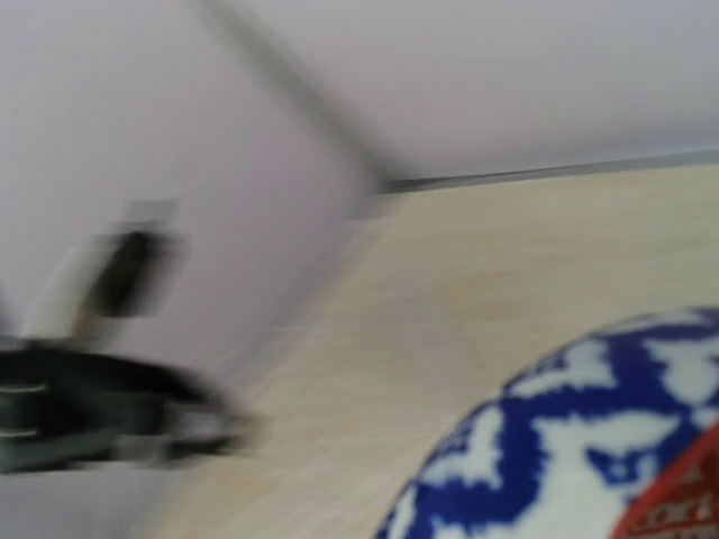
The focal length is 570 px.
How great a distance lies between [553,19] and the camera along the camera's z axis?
0.509 m

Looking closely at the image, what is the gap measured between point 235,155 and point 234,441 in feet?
1.948

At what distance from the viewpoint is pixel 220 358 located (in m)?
0.850

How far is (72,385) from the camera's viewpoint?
0.240 m

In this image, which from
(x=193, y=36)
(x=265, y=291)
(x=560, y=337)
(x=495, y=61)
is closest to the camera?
(x=560, y=337)

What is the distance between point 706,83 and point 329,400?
509 millimetres

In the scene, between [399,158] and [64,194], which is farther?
[399,158]

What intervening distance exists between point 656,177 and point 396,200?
0.419 metres

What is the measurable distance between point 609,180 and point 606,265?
117 millimetres

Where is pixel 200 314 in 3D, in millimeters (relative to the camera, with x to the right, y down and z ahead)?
(-226, 66, 827)

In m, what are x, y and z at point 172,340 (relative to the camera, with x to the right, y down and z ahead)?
(-0.263, 0.103, 0.806)

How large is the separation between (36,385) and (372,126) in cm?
70.5

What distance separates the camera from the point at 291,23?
2.463ft

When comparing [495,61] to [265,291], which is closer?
[495,61]

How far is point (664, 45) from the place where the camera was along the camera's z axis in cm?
45.7

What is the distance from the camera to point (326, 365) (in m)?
0.699

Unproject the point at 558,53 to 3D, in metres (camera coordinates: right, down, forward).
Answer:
(0.207, -0.219, 0.541)

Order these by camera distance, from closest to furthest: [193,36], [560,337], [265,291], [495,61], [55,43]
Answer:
1. [560,337]
2. [495,61]
3. [55,43]
4. [193,36]
5. [265,291]

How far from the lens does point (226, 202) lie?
0.836 m

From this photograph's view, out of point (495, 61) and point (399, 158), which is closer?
point (495, 61)

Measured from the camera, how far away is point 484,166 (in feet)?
2.580

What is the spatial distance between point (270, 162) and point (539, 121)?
0.414 metres

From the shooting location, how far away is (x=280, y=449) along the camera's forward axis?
647 mm
